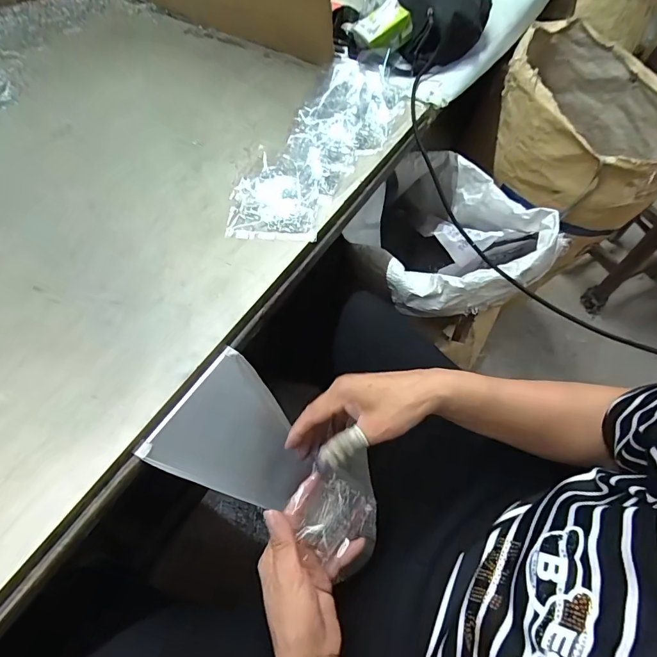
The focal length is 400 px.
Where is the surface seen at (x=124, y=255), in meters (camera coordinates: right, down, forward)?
(-0.213, -0.076, 0.417)

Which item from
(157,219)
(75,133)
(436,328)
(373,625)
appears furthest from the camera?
(436,328)

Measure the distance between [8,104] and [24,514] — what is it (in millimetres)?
566

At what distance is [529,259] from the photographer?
55.2cm

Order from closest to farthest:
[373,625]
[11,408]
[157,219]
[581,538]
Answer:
1. [581,538]
2. [11,408]
3. [373,625]
4. [157,219]

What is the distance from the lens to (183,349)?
365mm

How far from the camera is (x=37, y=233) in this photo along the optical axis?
425mm

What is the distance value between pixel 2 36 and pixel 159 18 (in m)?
0.252

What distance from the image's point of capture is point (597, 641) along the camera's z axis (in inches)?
8.02

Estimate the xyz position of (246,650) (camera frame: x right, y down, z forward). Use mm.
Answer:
(-78, 306, 379)

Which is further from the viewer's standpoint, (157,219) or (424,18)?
(424,18)

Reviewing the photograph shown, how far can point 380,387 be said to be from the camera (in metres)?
0.345

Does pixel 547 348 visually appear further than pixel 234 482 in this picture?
Yes

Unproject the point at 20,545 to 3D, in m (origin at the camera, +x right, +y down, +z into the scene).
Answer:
(-0.218, 0.153, 0.282)

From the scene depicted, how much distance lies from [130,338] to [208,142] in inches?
11.38

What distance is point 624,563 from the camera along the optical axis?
0.217 meters

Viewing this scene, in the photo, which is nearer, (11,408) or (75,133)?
(11,408)

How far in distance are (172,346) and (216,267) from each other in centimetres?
9.6

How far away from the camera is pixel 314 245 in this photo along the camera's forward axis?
17.26 inches

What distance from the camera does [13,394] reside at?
339 millimetres

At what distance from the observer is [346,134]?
20.23 inches

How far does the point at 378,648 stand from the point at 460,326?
459 millimetres

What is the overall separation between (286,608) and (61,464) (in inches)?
8.20
